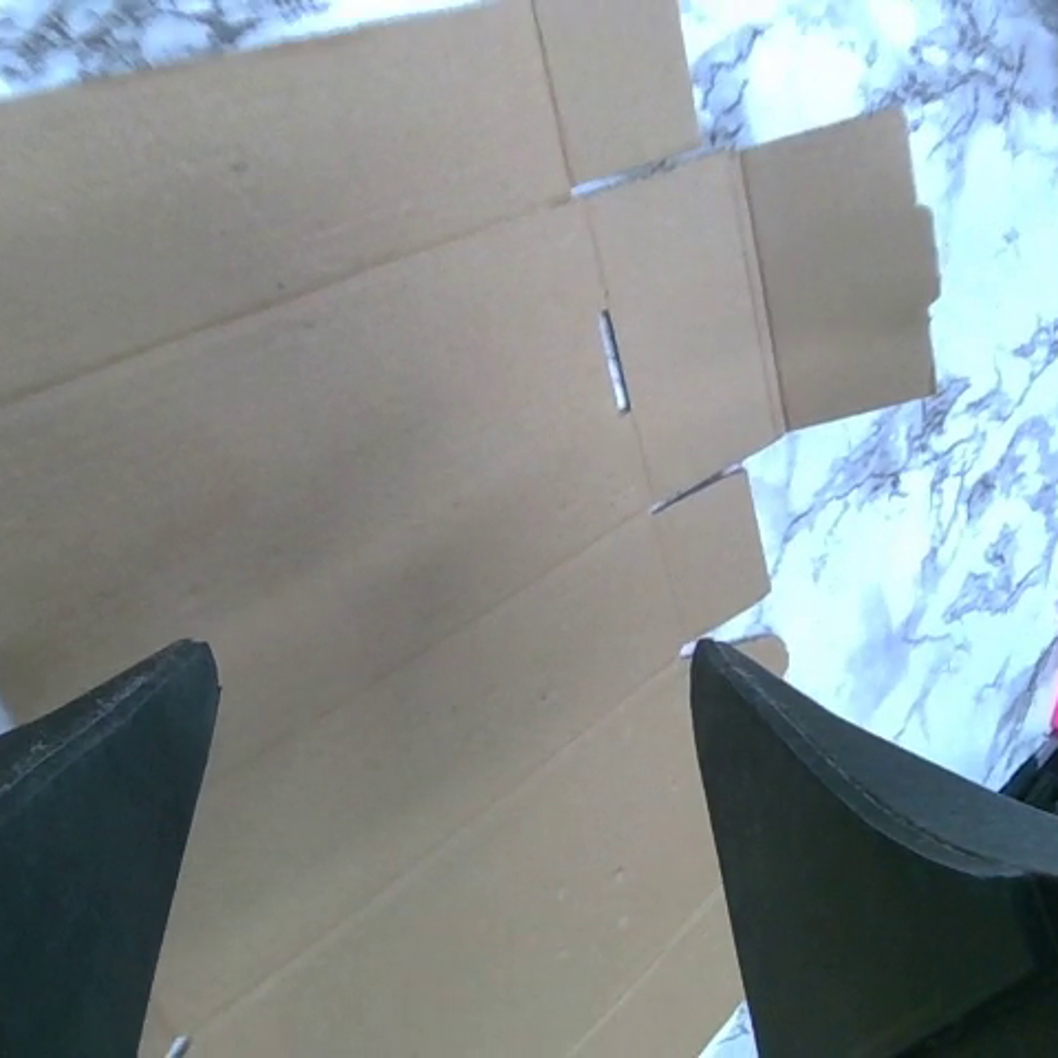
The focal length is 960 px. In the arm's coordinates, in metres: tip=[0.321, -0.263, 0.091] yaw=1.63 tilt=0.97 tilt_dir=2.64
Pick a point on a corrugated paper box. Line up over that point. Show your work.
Corrugated paper box: pixel (186, 314)
Going straight down, the gripper lands at: (246, 598)
Gap right in the picture ≈ -0.012 m
Gap up in the picture ≈ 0.060 m
Picture right, in the arm's axes = (cos(yaw), sin(yaw)) = (cos(1.63), sin(1.63)) = (-0.059, 0.998)
Picture up, in the arm's axes = (-sin(yaw), cos(yaw)) = (-0.998, -0.059)
Move = gap right · picture right + gap up · picture up = -0.012 · (-0.059, 0.998) + 0.060 · (-0.998, -0.059) = (-0.059, -0.016) m
Goal = tip + move = (0.321, -0.263) + (-0.059, -0.016) = (0.262, -0.279) m
Length of the move = √((-0.059)² + (-0.016)²) = 0.061 m
Lined up to begin with (within 0.02 m)? 0.061 ≥ 0.02, so no
